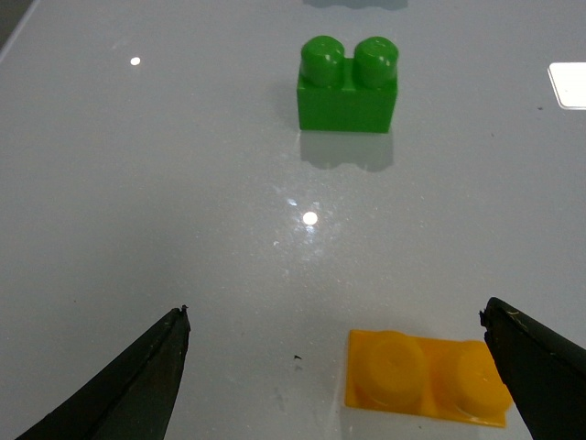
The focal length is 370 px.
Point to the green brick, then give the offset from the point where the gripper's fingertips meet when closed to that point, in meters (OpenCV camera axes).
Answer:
(348, 85), offset (0.025, -0.107, 0.122)

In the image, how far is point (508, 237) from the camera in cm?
21.7

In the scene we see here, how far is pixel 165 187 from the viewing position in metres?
0.249

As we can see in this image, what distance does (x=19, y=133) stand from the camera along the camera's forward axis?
0.281 m

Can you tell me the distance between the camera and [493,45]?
0.977 feet

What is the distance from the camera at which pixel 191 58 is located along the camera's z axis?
311mm

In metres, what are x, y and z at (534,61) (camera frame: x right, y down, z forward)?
(0.191, -0.130, 0.287)

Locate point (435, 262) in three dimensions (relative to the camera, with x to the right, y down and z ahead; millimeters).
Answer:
(83, 22, 212)

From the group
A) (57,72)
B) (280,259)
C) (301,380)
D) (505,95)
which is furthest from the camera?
(57,72)

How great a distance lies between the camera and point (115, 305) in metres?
0.212

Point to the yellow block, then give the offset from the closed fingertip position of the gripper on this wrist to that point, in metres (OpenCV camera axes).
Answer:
(425, 377), offset (0.042, 0.037, 0.039)

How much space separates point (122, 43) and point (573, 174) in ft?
1.223

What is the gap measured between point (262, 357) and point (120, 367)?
0.128 m

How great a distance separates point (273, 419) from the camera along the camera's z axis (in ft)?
0.591

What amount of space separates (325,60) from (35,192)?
0.217 meters

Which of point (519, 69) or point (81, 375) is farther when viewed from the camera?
point (519, 69)

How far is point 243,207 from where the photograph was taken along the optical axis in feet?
0.780

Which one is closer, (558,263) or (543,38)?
(558,263)

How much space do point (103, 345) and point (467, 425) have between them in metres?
0.193
